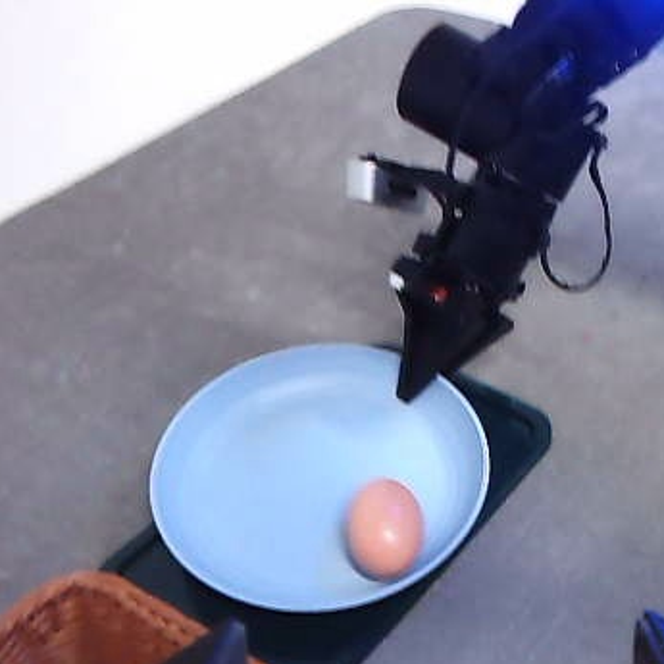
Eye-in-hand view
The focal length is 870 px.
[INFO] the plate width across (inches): 8.0
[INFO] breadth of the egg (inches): 1.7
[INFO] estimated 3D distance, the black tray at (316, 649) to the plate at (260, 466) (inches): 5.6
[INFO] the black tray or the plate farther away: plate
